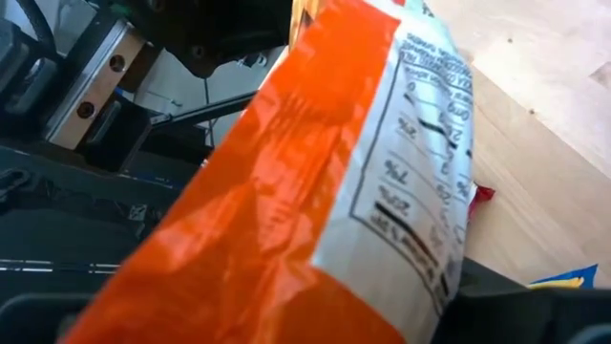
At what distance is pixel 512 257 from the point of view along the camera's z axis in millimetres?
265

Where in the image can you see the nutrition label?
(410, 182)

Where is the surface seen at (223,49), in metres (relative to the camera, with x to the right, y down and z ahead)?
(-0.036, -0.054, 0.133)

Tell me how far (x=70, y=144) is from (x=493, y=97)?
346 mm

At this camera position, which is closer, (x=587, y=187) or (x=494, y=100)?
(x=587, y=187)

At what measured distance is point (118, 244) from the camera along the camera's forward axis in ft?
2.22

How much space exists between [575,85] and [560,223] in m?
0.12

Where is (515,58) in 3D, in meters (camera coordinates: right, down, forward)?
(0.207, -0.114, 0.303)

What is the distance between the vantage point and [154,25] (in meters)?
0.11

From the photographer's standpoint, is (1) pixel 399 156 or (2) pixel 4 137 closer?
(1) pixel 399 156

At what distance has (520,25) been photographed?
0.31m

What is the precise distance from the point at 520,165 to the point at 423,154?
26.7 cm

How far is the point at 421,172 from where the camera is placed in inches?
2.67

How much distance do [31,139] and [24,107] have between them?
0.01 meters

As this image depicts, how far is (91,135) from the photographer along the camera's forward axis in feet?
0.41

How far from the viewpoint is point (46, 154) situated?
112 mm

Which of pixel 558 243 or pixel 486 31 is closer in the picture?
pixel 558 243

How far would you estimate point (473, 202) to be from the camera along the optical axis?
30.2 cm
